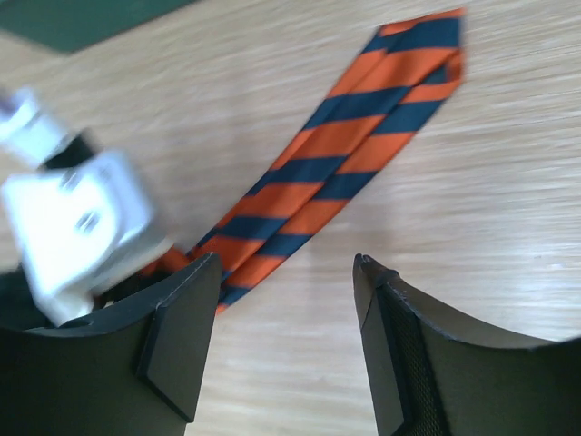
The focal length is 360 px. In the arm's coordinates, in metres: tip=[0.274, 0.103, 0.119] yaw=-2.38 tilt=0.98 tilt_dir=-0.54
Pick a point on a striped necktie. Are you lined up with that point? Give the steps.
Striped necktie: at (406, 72)
Spot straight below the gripper: (342, 250)
Error right in the picture ≈ 0.043 m
Error up in the picture ≈ 0.113 m
Picture right, in the arm's axes = (cos(yaw), sin(yaw)) = (cos(-2.38), sin(-2.38)) = (-0.724, -0.690)
Picture up, in the arm's axes = (-sin(yaw), cos(yaw)) = (0.690, -0.724)
Move = error right × picture right + error up × picture up = 0.043 × (-0.724, -0.690) + 0.113 × (0.690, -0.724) = (0.047, -0.111) m
New position = tip + move = (0.274, 0.103) + (0.047, -0.111) = (0.321, -0.008) m
Distance to move = √(0.047² + (-0.111)²) = 0.121 m
Lined up (within 0.02 m)? 0.121 ≥ 0.02, so no
